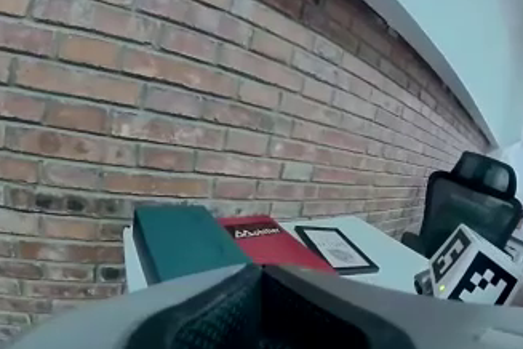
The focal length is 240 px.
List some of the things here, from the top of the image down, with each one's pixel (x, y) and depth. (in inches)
red book: [261, 239], 20.0 in
dark green book: [171, 240], 14.4 in
black framed tablet: [331, 245], 23.7 in

